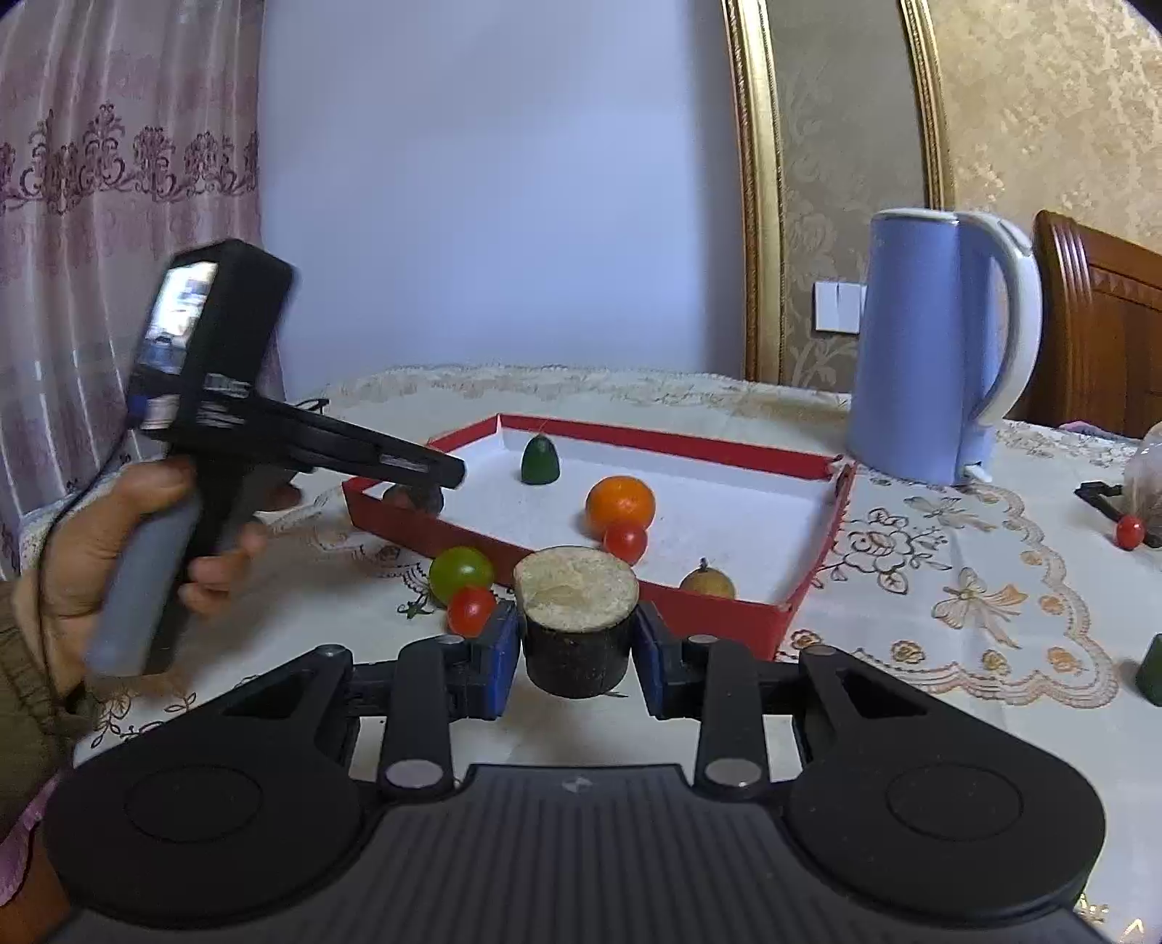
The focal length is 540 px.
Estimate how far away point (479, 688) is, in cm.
9.1
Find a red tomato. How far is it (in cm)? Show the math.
Location: (619, 532)
Opposite edges: (607, 529), (645, 550)
Apparent size = √((645 - 607)² + (550 - 529)²) = 43 px
Actual size ≈ 2.5 cm
Distance from the camera = focal length · actual size / apparent size = 540 · 2.5 / 43 = 31.4 cm
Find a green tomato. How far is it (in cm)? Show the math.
Location: (457, 568)
Opposite edges: (429, 585), (488, 559)
Apparent size = √((488 - 429)² + (585 - 559)²) = 64 px
Actual size ≈ 3.6 cm
Distance from the camera = focal length · actual size / apparent size = 540 · 3.6 / 64 = 30.4 cm
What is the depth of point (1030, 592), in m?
0.24
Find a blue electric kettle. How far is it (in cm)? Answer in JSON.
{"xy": [937, 381], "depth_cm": 36.5}
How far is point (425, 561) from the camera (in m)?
0.34
